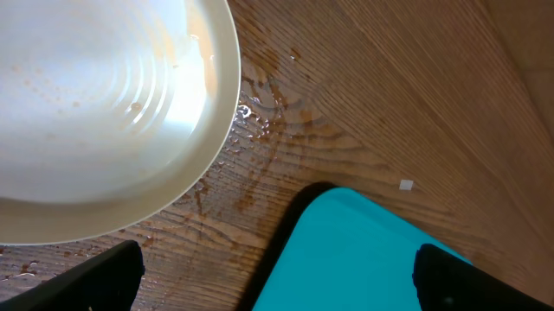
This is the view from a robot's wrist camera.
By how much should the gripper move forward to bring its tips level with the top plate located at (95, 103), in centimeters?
approximately 9.2 cm
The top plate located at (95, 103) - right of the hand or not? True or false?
false
